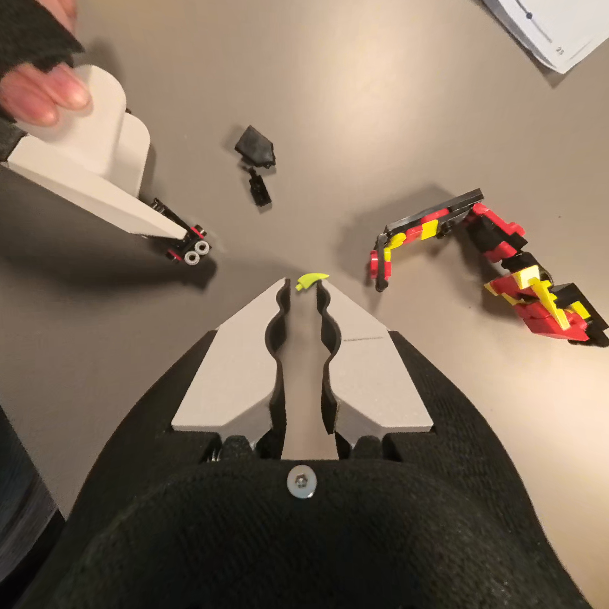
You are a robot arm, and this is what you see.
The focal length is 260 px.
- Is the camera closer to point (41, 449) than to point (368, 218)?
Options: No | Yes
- No
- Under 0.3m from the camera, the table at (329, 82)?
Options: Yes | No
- Yes
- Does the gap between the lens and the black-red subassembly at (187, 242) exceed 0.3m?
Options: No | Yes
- No
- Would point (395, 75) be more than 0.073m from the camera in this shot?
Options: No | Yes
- Yes
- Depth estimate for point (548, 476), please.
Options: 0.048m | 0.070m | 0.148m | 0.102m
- 0.148m
